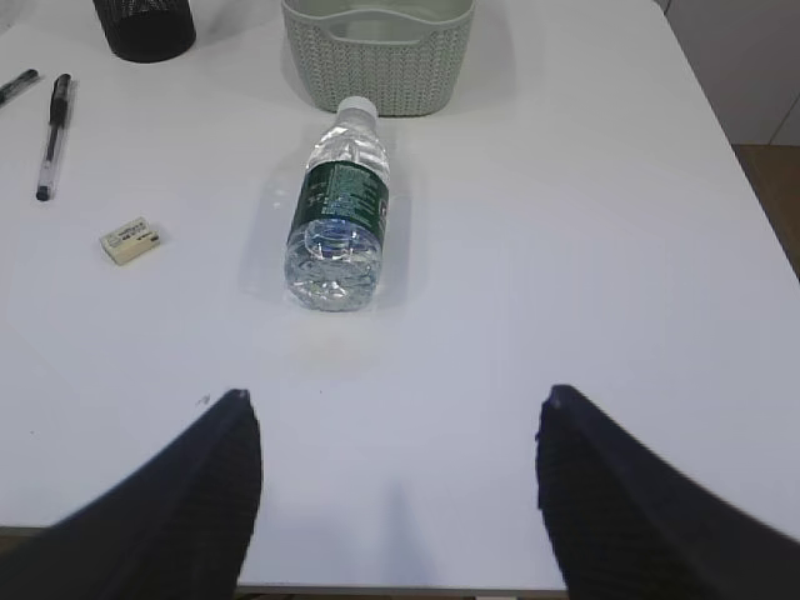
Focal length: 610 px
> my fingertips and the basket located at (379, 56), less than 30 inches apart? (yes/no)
Yes.
